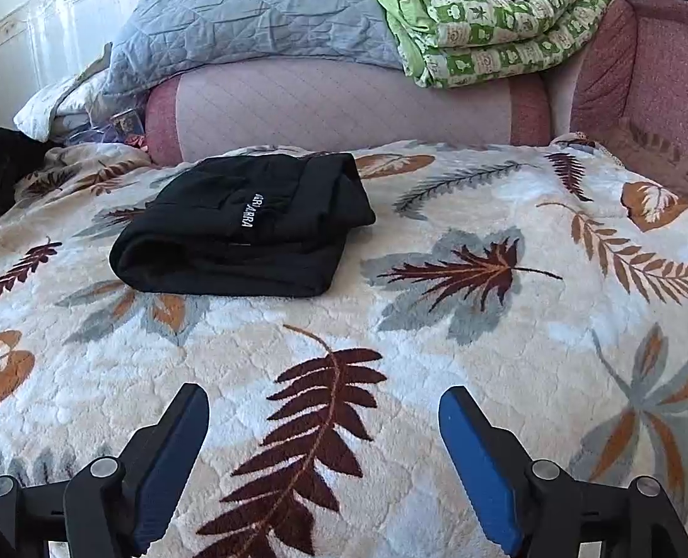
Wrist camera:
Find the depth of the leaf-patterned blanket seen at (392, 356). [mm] 218
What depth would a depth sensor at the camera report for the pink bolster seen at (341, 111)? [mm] 629
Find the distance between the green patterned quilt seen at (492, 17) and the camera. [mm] 463
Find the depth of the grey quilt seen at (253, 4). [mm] 545
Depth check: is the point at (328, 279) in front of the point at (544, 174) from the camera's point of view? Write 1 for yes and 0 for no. 1
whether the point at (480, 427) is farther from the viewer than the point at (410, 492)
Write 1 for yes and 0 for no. 0
